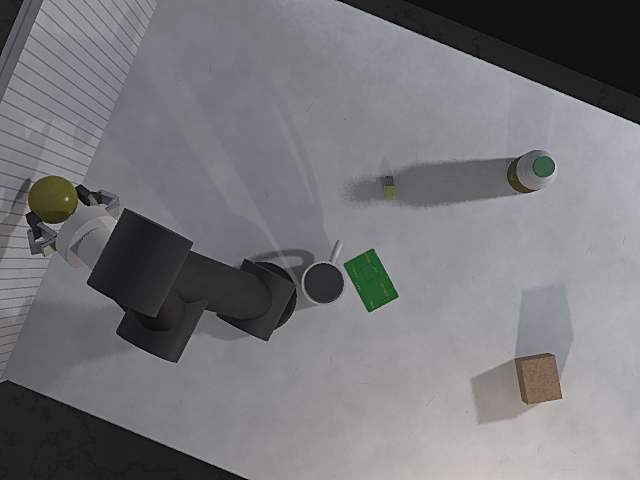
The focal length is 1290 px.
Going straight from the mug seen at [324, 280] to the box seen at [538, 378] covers 0.4 meters.
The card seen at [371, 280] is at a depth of 2.0 meters.
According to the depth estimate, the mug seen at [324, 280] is 2.0 meters from the camera.
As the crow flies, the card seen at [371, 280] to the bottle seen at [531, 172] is 0.3 meters.
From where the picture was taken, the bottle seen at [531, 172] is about 1.8 meters away.
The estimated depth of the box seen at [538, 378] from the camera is 1.9 meters.
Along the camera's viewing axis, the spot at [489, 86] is 2.0 meters out.
